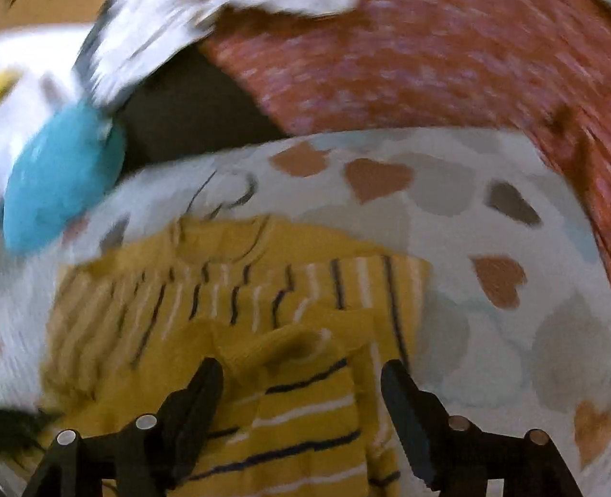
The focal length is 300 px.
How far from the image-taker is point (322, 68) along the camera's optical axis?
1.280ft

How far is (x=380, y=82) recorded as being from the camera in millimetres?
386

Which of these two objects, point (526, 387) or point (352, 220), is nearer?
point (526, 387)

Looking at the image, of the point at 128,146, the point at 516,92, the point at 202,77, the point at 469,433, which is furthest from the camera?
the point at 128,146

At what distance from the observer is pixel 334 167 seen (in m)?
0.398

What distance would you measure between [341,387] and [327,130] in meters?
0.411

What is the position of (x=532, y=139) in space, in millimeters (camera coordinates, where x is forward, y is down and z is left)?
(359, -194, -370)

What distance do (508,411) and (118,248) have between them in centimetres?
47.7

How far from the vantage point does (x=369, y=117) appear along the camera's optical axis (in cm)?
43.5

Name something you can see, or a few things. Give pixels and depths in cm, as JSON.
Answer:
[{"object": "teal cloth", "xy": [62, 179], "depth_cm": 42.7}]

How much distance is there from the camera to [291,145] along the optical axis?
19.10 inches

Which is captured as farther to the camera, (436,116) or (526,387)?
(436,116)

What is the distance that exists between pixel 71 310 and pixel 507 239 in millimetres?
517

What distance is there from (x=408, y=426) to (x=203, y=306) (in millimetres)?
219

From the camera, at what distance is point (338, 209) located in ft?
1.098

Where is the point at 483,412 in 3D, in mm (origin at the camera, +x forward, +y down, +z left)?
(166, 116, -134)

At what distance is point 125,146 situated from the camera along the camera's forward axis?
0.543 metres

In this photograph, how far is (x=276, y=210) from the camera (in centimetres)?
35.6
